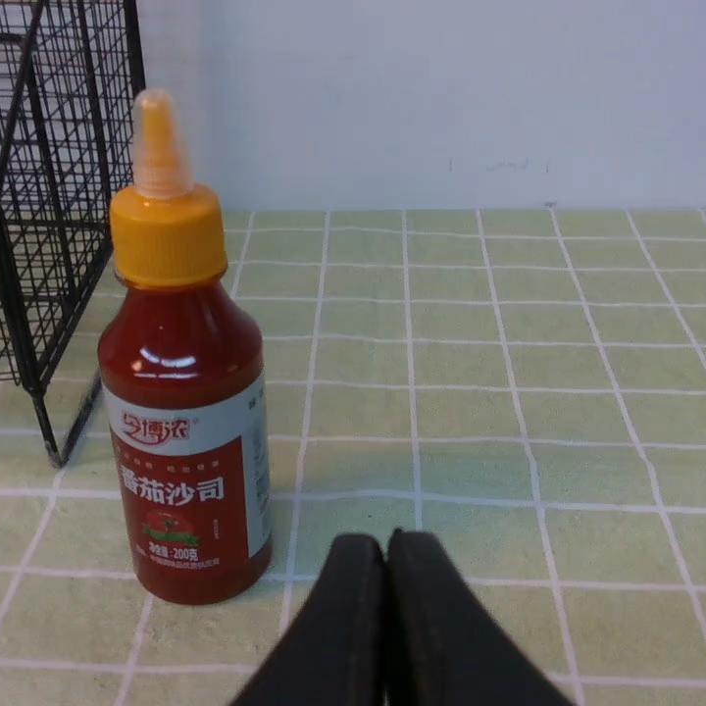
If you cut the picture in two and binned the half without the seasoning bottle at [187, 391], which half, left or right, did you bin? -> right
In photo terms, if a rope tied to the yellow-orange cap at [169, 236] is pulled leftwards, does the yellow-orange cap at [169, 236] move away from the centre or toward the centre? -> away from the centre
